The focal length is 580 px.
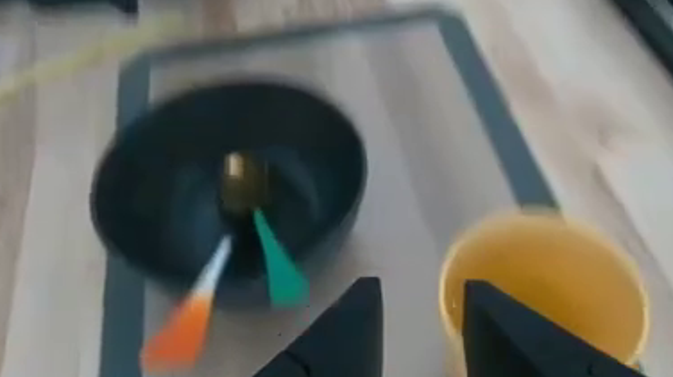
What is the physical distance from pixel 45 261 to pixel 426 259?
0.240m

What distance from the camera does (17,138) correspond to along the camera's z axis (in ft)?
1.469

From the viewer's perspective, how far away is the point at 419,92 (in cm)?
44.8

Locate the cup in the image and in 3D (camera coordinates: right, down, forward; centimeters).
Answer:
[543,293], at (9.9, 5.1, 27.2)

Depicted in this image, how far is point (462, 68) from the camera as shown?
46.0 centimetres

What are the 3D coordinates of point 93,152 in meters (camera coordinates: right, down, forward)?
(-0.175, -0.026, 0.433)

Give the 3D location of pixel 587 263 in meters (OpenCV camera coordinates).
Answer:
(0.108, 0.032, 0.242)

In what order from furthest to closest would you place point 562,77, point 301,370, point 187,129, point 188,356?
1. point 562,77
2. point 187,129
3. point 188,356
4. point 301,370

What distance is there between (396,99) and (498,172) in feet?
0.328

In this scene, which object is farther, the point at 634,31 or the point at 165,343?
the point at 634,31

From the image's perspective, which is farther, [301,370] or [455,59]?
[455,59]

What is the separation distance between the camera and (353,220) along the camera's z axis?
302 mm

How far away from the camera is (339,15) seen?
51.4cm

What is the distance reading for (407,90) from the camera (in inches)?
17.72

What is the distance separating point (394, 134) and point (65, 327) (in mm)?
246

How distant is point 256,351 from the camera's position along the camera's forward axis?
0.328 meters

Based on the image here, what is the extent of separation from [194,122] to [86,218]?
104 mm

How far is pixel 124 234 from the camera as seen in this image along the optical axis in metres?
0.315
